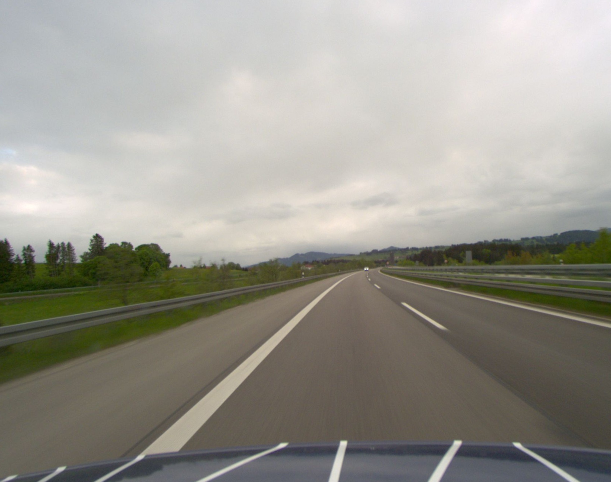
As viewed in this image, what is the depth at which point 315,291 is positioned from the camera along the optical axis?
24927 mm

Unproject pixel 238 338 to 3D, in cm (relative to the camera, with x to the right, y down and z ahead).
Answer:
(-165, 245, 848)

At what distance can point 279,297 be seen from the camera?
20533 millimetres

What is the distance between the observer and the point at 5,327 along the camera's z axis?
28.8 meters

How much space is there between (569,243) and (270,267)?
42.8 m

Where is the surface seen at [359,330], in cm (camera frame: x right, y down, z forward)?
(145, 239, 870)

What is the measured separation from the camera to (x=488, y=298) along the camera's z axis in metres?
14.1

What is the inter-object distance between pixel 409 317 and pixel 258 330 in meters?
4.56

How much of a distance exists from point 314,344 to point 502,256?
249 feet

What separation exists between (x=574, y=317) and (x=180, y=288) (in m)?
26.5

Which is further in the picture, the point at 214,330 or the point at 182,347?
the point at 214,330

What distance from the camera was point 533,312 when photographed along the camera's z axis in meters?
9.89

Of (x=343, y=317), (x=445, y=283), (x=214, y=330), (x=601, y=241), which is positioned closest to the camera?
(x=214, y=330)

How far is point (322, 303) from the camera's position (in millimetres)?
15665

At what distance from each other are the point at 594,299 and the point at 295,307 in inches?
415

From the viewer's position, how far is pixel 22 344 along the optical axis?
608 centimetres

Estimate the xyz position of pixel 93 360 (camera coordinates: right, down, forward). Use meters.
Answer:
(-4.18, 2.41, 7.07)

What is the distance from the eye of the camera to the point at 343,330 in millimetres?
8657

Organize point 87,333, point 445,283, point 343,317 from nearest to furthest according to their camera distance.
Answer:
point 87,333 < point 343,317 < point 445,283

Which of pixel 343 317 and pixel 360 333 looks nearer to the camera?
pixel 360 333

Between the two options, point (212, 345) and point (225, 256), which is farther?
point (225, 256)

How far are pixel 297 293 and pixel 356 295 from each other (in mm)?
5564

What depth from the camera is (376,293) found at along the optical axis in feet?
63.5
